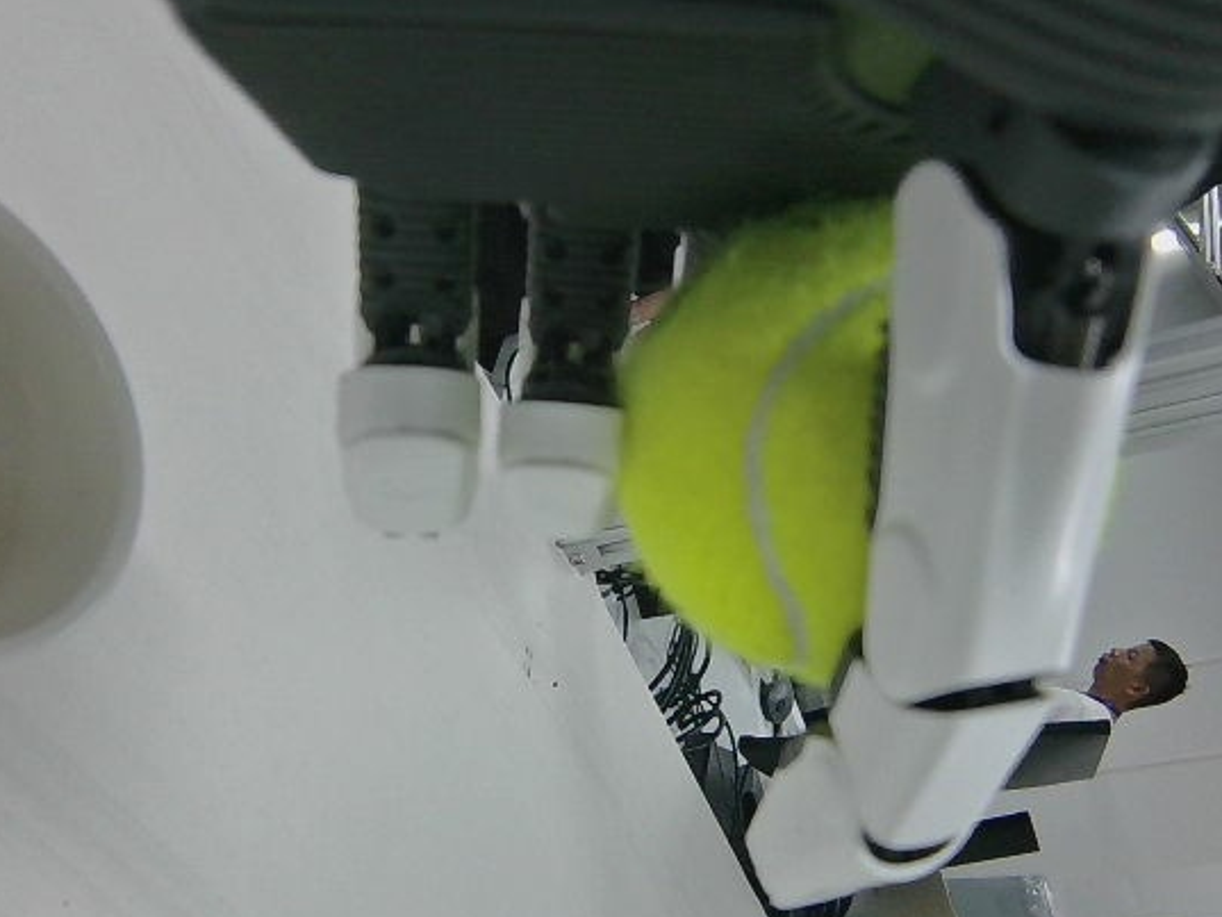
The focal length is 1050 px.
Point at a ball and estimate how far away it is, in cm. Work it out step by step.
Position in the image: (768, 492)
Edges: (730, 651), (763, 222)
Span in the image = √((763 - 730)² + (651 - 222)²) = 430 px
Physical span ≈ 5.1 cm
Distance from the camera = focal length × physical span / span in the image = 1050 × 5.1 / 430 = 12.5 cm
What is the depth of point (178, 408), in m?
0.374
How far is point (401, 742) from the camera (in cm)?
46.4
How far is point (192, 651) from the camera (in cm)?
35.4
